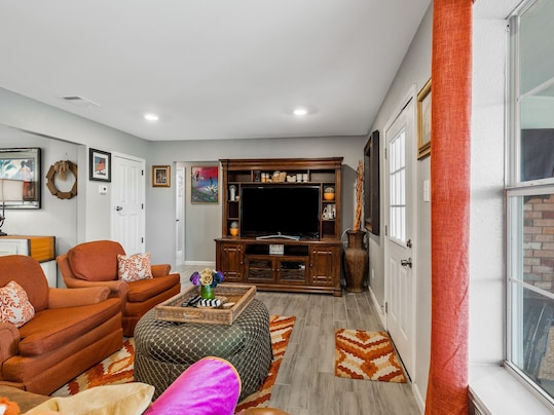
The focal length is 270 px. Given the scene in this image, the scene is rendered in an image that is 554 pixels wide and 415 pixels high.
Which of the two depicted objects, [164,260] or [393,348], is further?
[164,260]

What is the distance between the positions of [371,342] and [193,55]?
9.62 feet

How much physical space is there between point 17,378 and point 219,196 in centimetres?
452

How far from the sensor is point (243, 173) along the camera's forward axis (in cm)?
497

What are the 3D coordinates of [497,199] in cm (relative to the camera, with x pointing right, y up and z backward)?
(95, 3, -111)

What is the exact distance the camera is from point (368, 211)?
3862 millimetres

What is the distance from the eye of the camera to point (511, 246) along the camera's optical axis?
3.54 feet

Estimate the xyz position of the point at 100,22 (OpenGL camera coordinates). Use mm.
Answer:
(-1134, 1201, -1865)

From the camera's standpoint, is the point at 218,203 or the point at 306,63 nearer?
the point at 306,63

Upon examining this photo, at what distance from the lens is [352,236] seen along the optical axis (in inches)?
161

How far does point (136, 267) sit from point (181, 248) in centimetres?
309

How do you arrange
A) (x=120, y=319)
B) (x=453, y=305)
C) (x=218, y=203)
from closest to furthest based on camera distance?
(x=453, y=305)
(x=120, y=319)
(x=218, y=203)

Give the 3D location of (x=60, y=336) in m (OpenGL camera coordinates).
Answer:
(-1.46, -0.87, -1.96)

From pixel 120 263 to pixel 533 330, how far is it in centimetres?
357

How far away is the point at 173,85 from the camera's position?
281 cm

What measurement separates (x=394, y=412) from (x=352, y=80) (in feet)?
8.65

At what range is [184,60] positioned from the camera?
2291 millimetres

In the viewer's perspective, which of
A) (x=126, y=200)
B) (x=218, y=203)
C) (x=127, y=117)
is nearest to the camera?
(x=127, y=117)

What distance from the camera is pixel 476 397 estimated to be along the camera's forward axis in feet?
3.07

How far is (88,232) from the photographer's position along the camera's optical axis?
3990 millimetres

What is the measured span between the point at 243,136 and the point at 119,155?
78.2 inches

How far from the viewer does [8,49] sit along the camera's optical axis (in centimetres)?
227
